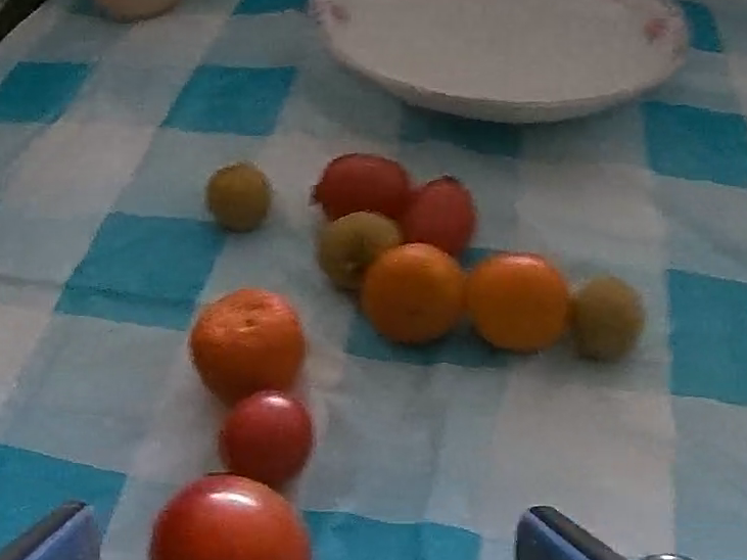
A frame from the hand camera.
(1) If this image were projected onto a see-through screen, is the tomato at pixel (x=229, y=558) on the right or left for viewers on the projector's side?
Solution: left
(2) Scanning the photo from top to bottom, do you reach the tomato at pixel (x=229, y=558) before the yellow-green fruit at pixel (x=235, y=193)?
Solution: no
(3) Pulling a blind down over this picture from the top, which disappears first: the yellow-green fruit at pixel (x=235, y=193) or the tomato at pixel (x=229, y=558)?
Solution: the yellow-green fruit
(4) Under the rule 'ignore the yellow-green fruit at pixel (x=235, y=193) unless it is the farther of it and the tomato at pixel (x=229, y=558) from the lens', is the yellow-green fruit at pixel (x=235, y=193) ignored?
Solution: no
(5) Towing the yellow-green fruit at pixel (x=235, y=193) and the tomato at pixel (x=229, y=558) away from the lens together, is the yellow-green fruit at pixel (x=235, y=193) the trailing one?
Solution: no
